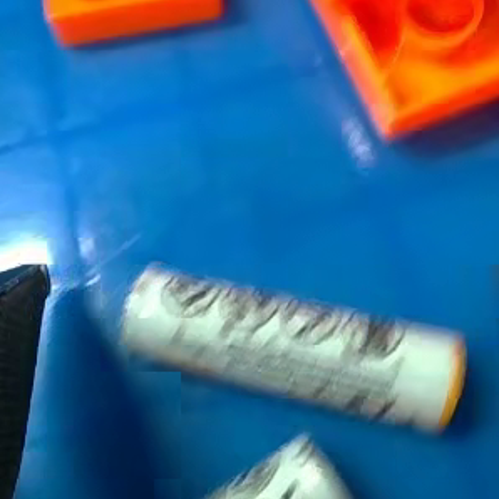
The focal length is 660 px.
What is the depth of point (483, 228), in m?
0.109
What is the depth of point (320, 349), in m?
0.096
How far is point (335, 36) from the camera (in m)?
0.116
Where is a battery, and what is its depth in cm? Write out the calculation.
Position in the image: (339, 359)
Opposite edges: (124, 310), (462, 386)
Span in pixels = sqrt((462 - 124)^2 + (386 - 310)^2) = 346 px
Physical span: about 5.0 cm
Distance from the camera = focal length * physical span / span in pixels = 660 * 5.0 / 346 = 9.5 cm
